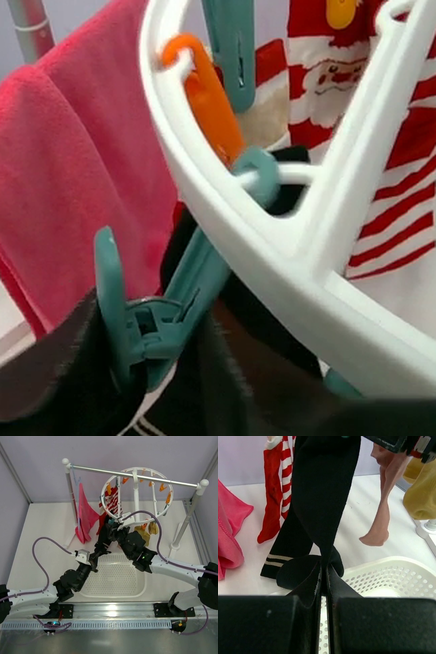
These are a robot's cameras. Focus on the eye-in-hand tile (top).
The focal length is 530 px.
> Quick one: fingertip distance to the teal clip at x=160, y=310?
17 millimeters.
